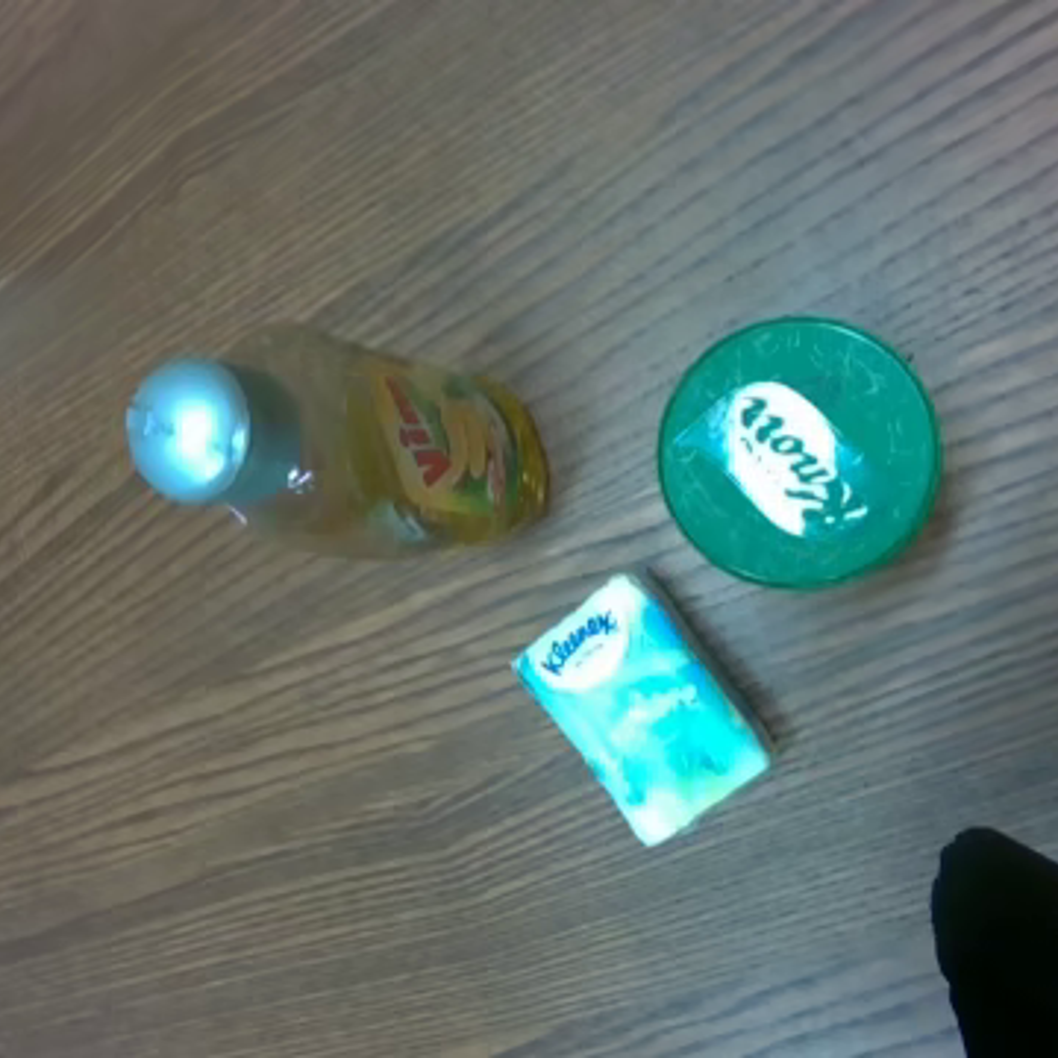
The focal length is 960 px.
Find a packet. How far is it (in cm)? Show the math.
Pixel: (648, 715)
Edges: (574, 612), (715, 804)
Size in the image = √((715 - 574)² + (804 - 612)²) = 238 px
Actual size ≈ 7.2 cm
Distance from the camera = focal length · actual size / size in the image = 960 · 7.2 / 238 = 29.0 cm
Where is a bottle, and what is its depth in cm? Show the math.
Pixel: (365, 454)
Edges: (310, 548), (367, 350)
Size in the image = √((367 - 310)² + (548 - 350)²) = 206 px
Actual size ≈ 5.2 cm
Distance from the camera = focal length · actual size / size in the image = 960 · 5.2 / 206 = 24.2 cm
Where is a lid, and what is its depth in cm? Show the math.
Pixel: (797, 430)
Edges: (659, 452), (938, 452)
Size in the image = 938 - 659 = 279 px
Actual size ≈ 6.3 cm
Distance from the camera = focal length · actual size / size in the image = 960 · 6.3 / 279 = 21.7 cm
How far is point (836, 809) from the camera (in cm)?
30.1
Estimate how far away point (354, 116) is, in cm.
36.8
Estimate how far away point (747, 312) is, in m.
0.309
